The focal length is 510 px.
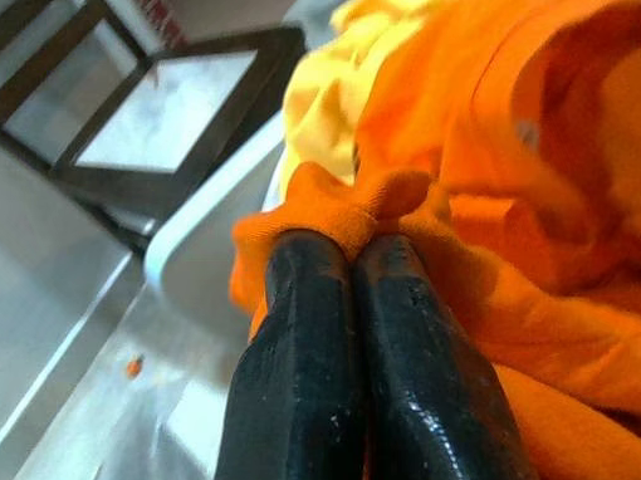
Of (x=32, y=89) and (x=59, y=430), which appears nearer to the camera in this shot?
(x=32, y=89)

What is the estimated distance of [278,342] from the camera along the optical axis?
64 mm

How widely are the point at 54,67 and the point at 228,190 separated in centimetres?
73.3

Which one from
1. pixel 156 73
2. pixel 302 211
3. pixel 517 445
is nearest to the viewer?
pixel 517 445

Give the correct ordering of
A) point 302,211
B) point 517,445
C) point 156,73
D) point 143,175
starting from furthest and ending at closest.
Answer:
point 156,73 > point 143,175 > point 302,211 > point 517,445

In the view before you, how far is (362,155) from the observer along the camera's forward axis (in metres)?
0.237

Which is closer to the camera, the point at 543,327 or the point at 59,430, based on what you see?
the point at 543,327

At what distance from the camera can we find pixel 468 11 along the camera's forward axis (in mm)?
229

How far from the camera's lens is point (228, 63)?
0.881 metres

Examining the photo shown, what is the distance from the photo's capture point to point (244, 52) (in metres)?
0.879

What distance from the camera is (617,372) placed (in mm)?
108

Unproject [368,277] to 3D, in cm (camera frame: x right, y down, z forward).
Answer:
(0.7, 0.6, 7.7)

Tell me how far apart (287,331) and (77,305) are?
117.6 cm

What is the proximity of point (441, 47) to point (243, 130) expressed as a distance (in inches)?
22.16

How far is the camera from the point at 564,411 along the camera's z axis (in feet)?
0.311

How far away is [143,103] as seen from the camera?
2.989 ft

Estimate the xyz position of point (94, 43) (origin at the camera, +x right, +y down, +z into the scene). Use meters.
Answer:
(-0.472, -0.411, 1.028)

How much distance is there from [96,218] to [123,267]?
196 millimetres

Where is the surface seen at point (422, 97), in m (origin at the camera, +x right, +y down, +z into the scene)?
(0.045, -0.064, 0.224)

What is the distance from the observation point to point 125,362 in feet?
3.660

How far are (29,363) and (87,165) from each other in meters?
0.472

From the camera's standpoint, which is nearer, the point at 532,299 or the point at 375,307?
the point at 375,307

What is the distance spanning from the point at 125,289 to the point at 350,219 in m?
1.199
